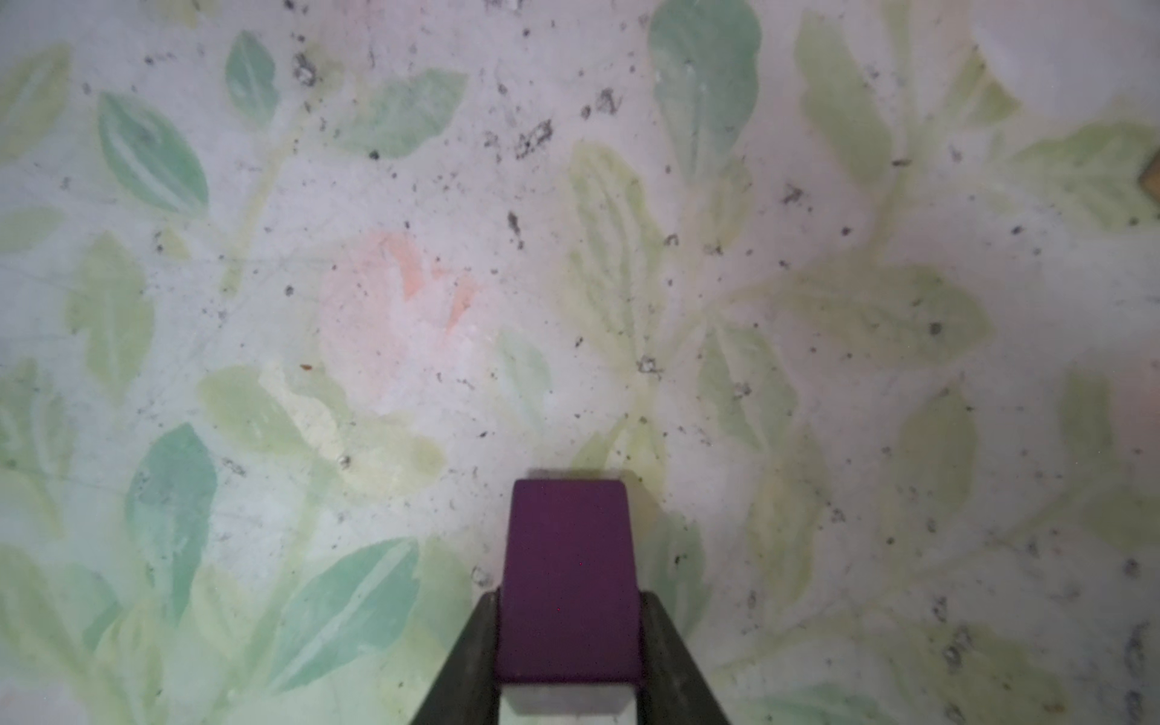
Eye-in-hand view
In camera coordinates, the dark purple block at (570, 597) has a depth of 0.09 metres.
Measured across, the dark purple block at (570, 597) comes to 0.03 metres.
